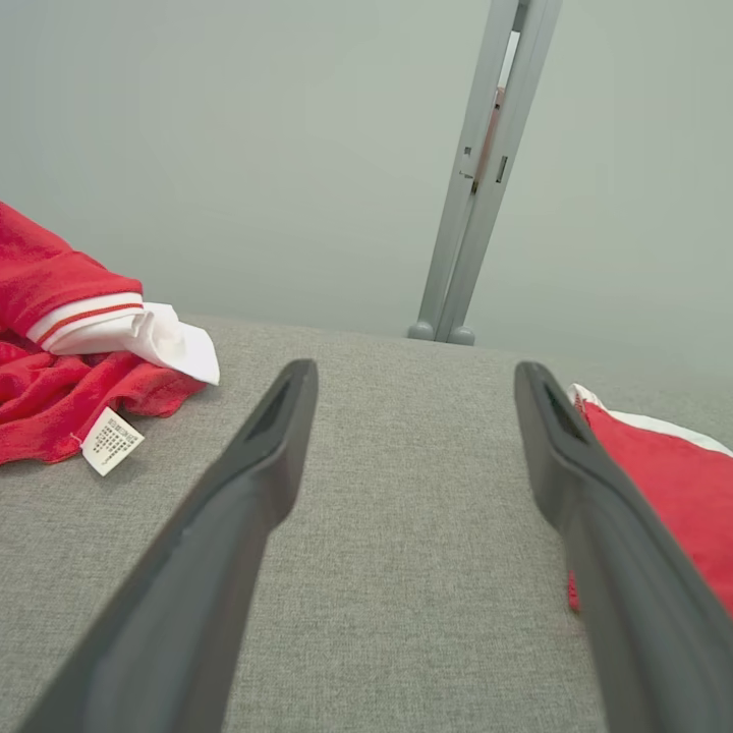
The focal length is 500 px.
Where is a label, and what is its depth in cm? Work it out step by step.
Position in the image: (112, 439)
Endpoints: (88, 460), (126, 422)
Span in the image = √((126 − 88)² + (460 − 422)²) = 54 px
Real span ≈ 2.6 cm
Depth = focal length × real span / span in the image = 500 × 2.6 / 54 = 24.1 cm
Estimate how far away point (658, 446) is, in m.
0.295
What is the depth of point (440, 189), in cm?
67.5
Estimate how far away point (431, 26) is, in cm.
57.6
